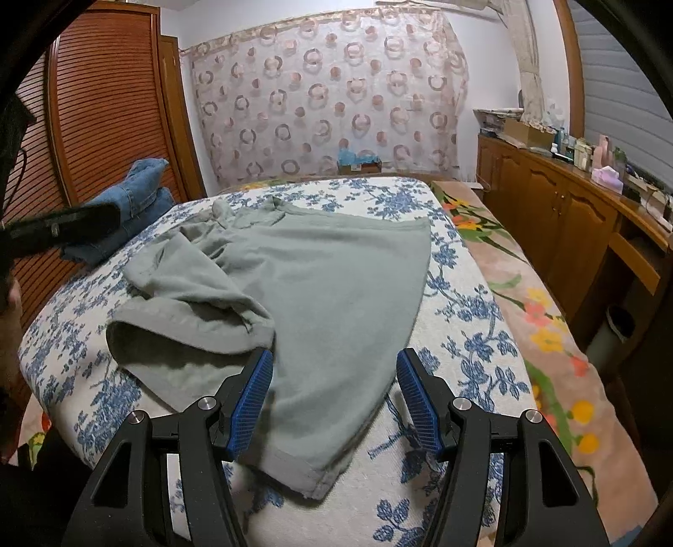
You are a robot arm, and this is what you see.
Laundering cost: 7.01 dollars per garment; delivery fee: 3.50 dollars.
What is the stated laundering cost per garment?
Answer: The stated laundering cost is 7.01 dollars per garment.
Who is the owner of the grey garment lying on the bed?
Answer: The photo cannot tell.
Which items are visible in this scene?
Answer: The view includes a grey garment, folded blue denim, a bed with floral covers, a patterned curtain, wooden cabinets and a black gripper.
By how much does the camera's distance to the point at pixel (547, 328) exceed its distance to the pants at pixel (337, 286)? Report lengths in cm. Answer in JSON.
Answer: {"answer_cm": 29.7}
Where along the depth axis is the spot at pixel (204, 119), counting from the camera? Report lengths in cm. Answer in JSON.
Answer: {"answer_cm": 180.1}
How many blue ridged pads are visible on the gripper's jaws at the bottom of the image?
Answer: Two pads.
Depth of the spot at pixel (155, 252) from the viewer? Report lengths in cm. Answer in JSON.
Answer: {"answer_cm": 20.5}
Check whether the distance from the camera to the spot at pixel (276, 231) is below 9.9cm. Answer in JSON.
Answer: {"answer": false}
